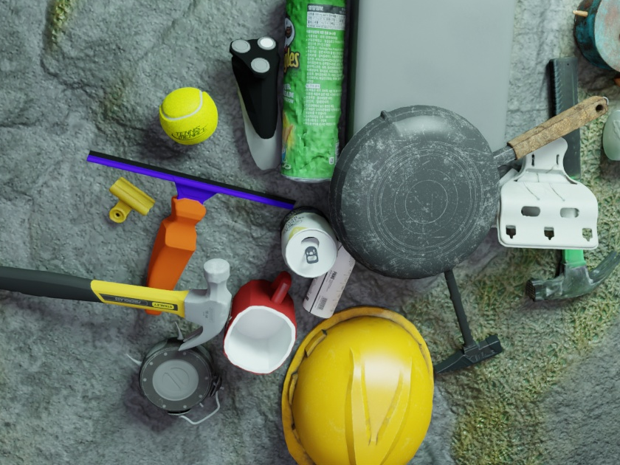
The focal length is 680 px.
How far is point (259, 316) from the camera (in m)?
0.790
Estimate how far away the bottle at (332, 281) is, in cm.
86.2
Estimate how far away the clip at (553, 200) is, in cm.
85.2
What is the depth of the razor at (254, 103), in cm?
80.4
